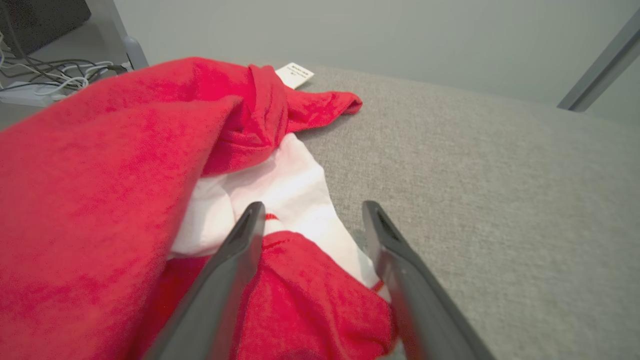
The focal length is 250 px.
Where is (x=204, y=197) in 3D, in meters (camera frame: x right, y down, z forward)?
(-0.048, 0.002, 0.102)

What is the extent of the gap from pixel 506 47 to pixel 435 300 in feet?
1.861

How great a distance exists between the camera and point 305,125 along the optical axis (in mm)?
159

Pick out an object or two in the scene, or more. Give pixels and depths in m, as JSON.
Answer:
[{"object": "white label", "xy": [293, 75], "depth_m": 0.214}]

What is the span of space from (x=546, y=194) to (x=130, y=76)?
9.45 inches

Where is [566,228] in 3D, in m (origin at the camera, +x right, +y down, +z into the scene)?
(0.133, 0.019, 0.127)

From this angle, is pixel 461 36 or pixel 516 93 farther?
pixel 516 93

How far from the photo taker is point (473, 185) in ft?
0.473

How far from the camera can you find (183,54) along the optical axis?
1.847 ft

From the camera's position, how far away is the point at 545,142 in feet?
0.595

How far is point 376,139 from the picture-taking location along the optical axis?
0.168 m

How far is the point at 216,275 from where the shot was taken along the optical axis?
0.224 feet

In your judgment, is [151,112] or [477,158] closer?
[151,112]

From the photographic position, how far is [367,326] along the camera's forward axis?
76 mm

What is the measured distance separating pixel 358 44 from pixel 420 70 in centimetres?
13.7

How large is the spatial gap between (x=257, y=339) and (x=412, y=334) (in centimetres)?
4.7

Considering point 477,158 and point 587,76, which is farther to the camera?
point 587,76

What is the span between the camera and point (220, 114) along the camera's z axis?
0.330 ft
